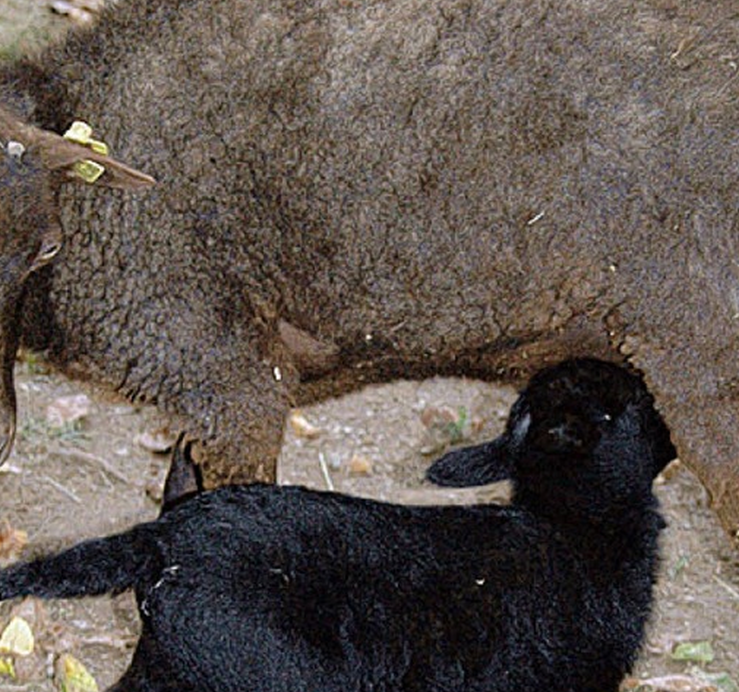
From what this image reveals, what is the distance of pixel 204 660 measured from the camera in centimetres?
290

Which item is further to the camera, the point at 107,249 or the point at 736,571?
the point at 736,571

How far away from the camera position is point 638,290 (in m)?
3.55

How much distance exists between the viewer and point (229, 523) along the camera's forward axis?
2.98m

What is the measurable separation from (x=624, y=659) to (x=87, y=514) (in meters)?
2.14

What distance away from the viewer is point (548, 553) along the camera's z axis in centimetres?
322

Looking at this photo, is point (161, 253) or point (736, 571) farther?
point (736, 571)

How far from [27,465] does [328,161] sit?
6.30 feet

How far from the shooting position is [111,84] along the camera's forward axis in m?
3.71

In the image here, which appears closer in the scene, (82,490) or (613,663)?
(613,663)

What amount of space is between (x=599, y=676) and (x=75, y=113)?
2.16 metres

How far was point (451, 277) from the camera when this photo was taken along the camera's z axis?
12.0 ft

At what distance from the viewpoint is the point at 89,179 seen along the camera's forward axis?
11.3 ft

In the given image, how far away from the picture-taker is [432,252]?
365 centimetres

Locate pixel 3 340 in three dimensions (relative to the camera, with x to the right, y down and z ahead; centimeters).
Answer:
(-98, -2, 340)

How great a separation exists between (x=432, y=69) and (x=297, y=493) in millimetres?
1300

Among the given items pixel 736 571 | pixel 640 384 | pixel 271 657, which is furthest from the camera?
pixel 736 571

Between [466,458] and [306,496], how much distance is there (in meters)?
0.67

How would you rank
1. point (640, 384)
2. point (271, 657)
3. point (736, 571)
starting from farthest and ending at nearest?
point (736, 571), point (640, 384), point (271, 657)

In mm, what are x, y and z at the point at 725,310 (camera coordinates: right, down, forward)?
(965, -95, 3480)

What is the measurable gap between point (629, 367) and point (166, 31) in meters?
1.67

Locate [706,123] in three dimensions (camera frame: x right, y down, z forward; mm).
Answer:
(910, -601, 3477)

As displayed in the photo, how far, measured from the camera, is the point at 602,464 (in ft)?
10.9
